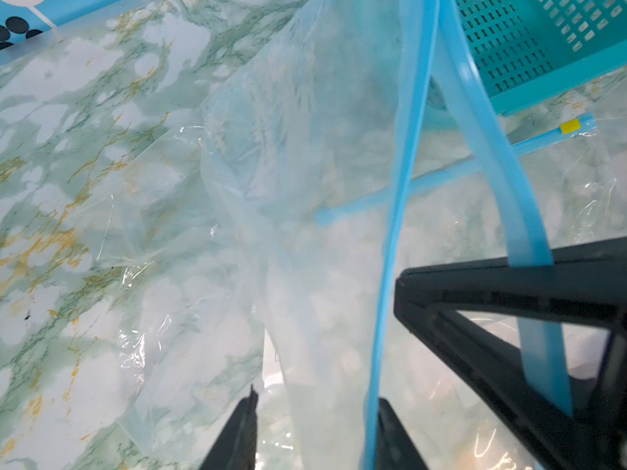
Camera view: the teal perforated basket at (x=578, y=3) left or right of the gripper?
Answer:
right
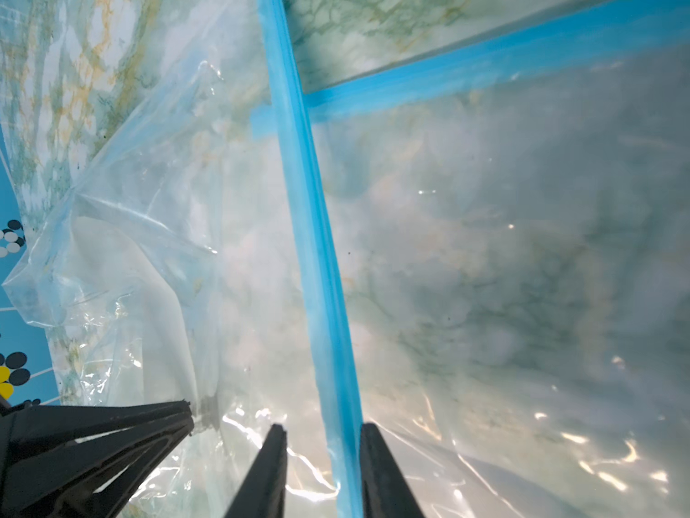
Camera view: the blue zipper at (x=280, y=48) left or right of the gripper?
Answer:
left
